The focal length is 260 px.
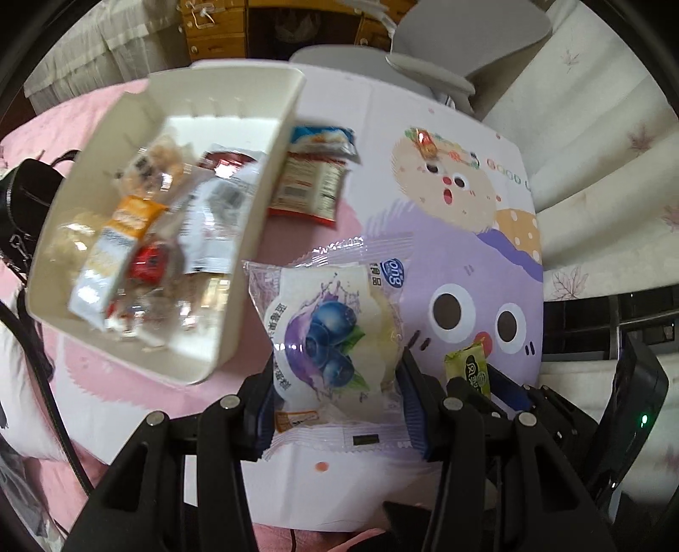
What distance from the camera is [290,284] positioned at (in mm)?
98

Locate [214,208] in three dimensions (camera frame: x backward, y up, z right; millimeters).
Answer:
(-195, 67, -104)

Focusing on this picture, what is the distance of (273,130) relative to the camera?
28.1cm

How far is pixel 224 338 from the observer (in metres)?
0.16

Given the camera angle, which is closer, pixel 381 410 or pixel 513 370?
pixel 381 410

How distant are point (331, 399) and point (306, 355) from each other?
0.02 metres

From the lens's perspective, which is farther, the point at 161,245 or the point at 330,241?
the point at 330,241

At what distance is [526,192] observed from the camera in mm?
351

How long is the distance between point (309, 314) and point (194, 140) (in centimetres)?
31.8

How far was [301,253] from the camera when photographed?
0.26m

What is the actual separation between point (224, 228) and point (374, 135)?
241 millimetres

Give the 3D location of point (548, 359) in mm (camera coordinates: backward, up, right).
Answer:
(-287, -106, 315)

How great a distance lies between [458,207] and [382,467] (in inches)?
12.78

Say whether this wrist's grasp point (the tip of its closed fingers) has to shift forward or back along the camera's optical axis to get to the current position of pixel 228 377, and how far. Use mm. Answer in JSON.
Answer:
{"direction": "forward", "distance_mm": 92}

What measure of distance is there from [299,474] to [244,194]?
0.28 m

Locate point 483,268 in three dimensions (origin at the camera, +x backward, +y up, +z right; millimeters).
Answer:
(-295, 24, 184)

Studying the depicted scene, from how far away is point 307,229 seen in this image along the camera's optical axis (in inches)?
10.41

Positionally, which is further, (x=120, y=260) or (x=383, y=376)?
(x=120, y=260)

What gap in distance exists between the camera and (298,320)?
0.294 feet

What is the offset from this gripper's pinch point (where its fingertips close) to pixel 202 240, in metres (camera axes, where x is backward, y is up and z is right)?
(-0.062, 0.074, -0.111)

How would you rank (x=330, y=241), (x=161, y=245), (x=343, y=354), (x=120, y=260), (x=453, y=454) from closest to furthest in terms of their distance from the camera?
(x=453, y=454)
(x=343, y=354)
(x=120, y=260)
(x=161, y=245)
(x=330, y=241)

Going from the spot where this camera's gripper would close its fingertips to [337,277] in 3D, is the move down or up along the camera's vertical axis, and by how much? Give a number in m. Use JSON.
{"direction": "up", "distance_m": 0.039}

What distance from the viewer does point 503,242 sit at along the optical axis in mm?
311

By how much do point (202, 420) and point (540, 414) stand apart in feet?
0.73

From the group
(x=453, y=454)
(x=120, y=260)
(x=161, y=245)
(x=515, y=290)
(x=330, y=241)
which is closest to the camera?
(x=453, y=454)

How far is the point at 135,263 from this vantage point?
0.17 meters

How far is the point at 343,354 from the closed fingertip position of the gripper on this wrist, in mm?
43
